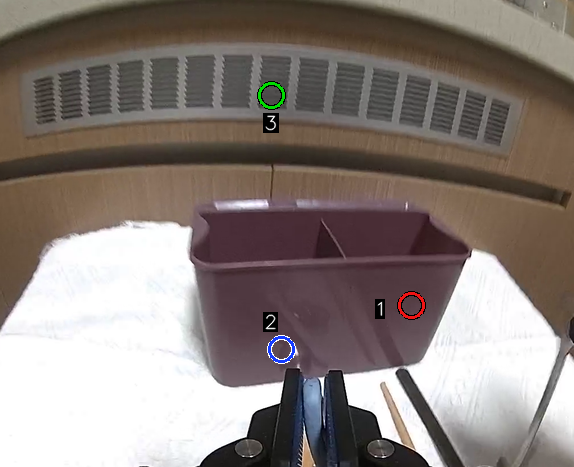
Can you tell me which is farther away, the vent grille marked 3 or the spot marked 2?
the vent grille marked 3

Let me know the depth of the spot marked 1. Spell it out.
two hundred twenty-eight millimetres

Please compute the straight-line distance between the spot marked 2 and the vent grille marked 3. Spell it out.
two hundred fifty millimetres

